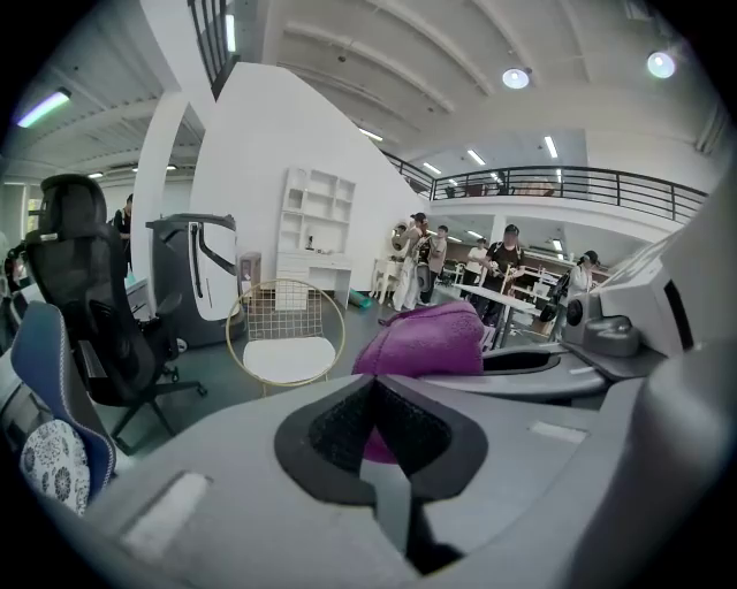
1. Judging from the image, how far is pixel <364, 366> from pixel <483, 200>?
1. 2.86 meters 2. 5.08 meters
2.
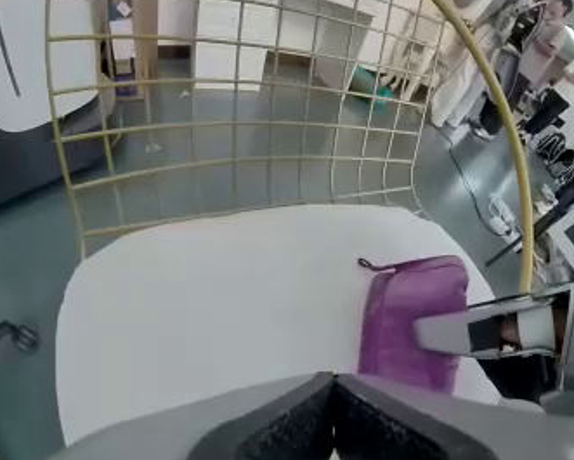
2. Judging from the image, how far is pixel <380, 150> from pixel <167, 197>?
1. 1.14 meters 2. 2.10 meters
1.
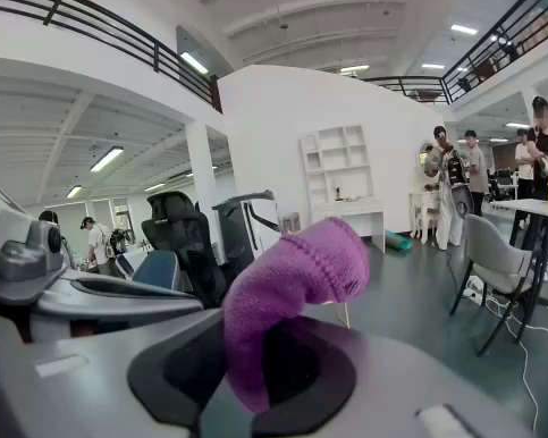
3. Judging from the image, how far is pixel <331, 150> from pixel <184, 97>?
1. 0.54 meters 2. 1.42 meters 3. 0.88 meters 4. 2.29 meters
4.
